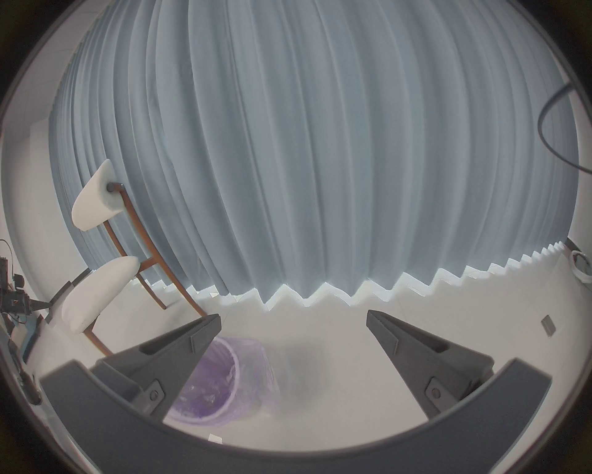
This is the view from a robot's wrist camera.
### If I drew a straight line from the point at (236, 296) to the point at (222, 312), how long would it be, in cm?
11.4 cm

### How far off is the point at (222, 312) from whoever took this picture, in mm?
718 mm

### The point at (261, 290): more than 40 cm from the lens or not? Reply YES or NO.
YES

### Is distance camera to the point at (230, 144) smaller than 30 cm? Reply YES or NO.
NO

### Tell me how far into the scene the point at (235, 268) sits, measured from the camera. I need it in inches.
28.1 in

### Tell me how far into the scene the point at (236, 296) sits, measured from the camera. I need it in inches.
31.6 in

